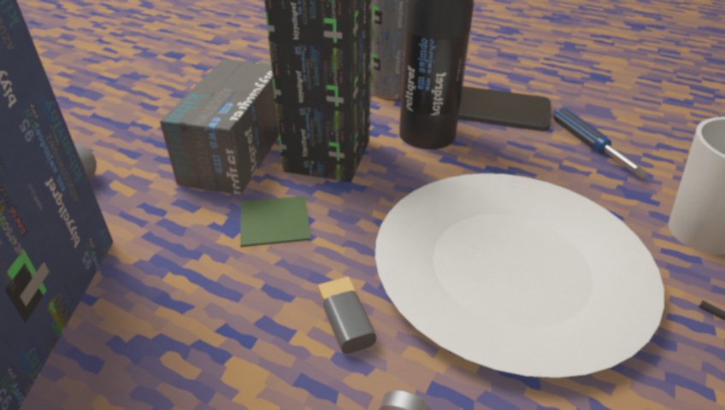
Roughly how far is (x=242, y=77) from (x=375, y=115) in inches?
6.12

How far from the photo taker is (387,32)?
0.562m

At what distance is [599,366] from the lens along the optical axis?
0.325 metres

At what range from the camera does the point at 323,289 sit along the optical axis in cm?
37.3

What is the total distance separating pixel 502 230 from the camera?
43.6cm

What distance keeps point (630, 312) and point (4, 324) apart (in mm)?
391

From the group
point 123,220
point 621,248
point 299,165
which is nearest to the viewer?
point 621,248

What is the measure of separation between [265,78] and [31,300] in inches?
10.95

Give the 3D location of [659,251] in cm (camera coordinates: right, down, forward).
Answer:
(23.8, 3.7, 42.4)

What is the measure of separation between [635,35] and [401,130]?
460 millimetres

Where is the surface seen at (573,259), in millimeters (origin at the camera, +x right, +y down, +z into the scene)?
(164, 42, 411)

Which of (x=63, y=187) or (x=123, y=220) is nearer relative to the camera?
(x=63, y=187)

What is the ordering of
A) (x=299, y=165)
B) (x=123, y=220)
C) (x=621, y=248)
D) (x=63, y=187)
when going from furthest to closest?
(x=299, y=165)
(x=123, y=220)
(x=621, y=248)
(x=63, y=187)

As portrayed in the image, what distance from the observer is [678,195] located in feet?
1.402

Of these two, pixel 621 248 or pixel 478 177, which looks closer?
pixel 621 248

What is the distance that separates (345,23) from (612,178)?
0.958 ft

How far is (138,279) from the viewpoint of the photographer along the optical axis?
39.7 centimetres

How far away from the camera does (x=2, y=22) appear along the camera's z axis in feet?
0.964

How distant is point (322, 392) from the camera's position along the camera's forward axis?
1.068 ft

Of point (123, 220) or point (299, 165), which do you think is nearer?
point (123, 220)

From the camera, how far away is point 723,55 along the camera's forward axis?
28.35 inches

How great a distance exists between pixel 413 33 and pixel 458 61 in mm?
49

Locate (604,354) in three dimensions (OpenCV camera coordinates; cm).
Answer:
(15.2, 9.4, 33.2)
